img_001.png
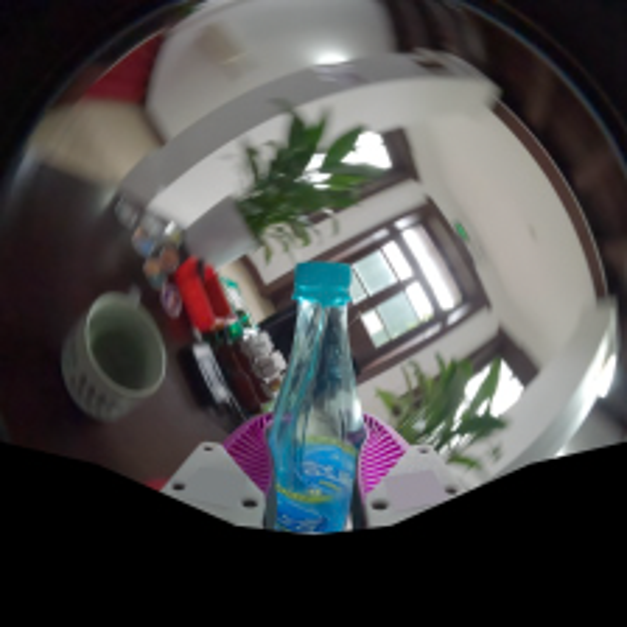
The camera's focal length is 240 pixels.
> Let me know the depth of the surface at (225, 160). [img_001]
1.05 m
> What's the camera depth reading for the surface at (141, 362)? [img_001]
0.21 m
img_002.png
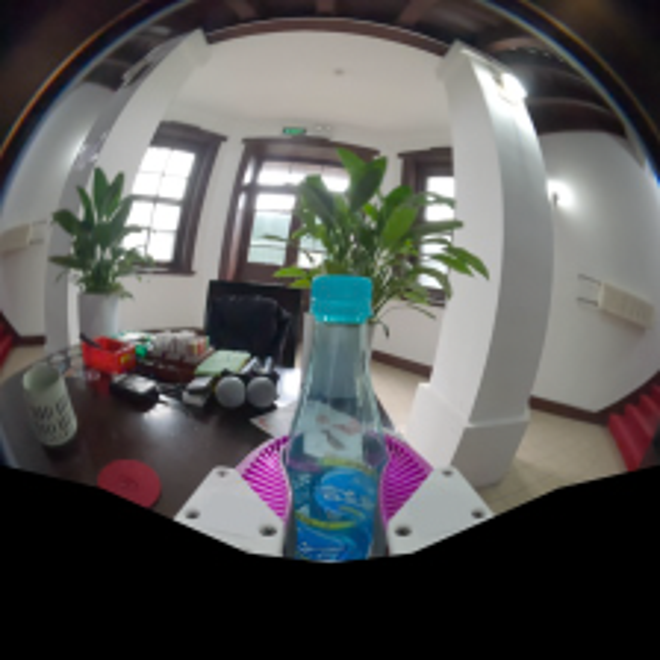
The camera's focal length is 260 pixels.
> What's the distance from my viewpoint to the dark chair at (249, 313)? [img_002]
0.94 m
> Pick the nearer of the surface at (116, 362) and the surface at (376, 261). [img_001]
The surface at (116, 362)
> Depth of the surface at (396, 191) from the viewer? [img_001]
3.24 m
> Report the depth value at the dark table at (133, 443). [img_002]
0.24 m
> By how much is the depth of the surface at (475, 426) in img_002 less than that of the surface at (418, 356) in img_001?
2.31 m
